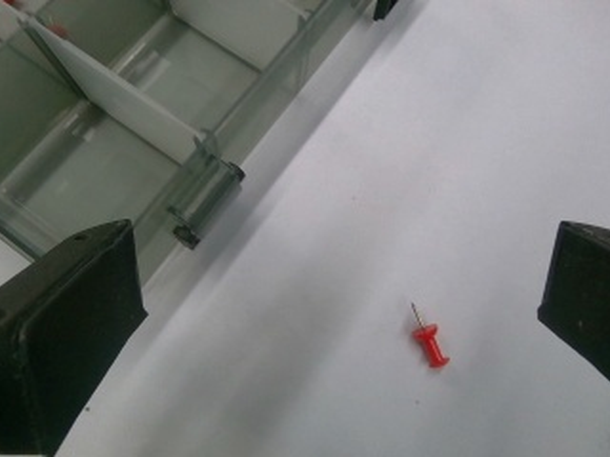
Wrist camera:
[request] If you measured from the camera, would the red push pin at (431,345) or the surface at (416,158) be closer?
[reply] The red push pin at (431,345)
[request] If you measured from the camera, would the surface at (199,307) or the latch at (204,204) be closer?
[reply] The latch at (204,204)
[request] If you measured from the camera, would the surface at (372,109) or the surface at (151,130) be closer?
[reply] The surface at (151,130)
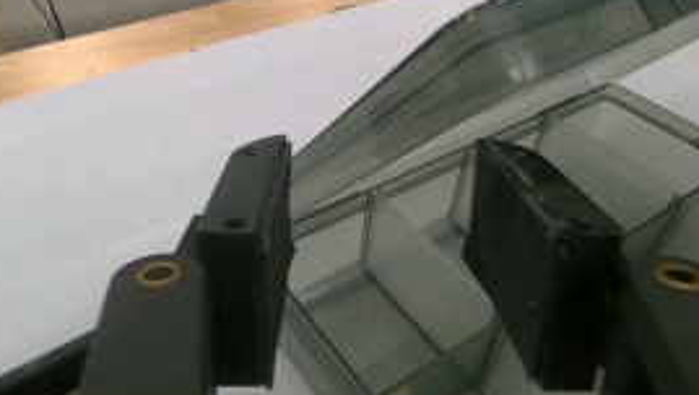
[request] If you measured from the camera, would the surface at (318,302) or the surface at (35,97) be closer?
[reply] The surface at (318,302)
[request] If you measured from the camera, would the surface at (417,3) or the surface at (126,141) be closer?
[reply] The surface at (126,141)
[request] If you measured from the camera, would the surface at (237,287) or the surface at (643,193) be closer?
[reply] The surface at (237,287)
